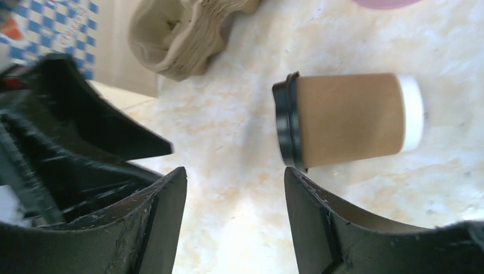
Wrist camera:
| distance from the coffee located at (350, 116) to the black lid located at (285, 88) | 0.053 m |
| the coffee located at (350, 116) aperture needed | 0.067 m |
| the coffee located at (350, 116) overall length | 0.107 m |
